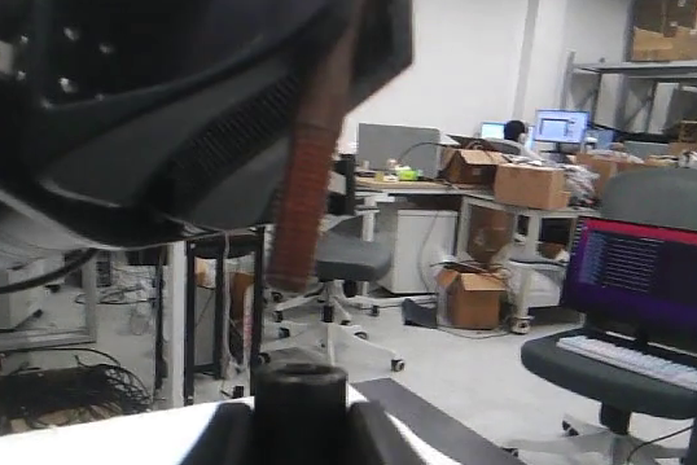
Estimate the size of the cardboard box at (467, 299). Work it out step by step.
Actual size ≈ 33.2 cm
Endpoints: (440, 296), (499, 304)
Apparent size = √((499 - 440)² + (304 - 296)²) = 60 px
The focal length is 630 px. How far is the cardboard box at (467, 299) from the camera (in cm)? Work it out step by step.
Distance = focal length × actual size / apparent size = 630 × 33.2 / 60 = 348.6 cm
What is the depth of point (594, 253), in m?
2.020
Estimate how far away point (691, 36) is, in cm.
525.2
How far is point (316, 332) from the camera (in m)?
3.028
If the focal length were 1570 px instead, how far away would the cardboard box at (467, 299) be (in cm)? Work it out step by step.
Distance = focal length × actual size / apparent size = 1570 × 33.2 / 60 = 868.7 cm
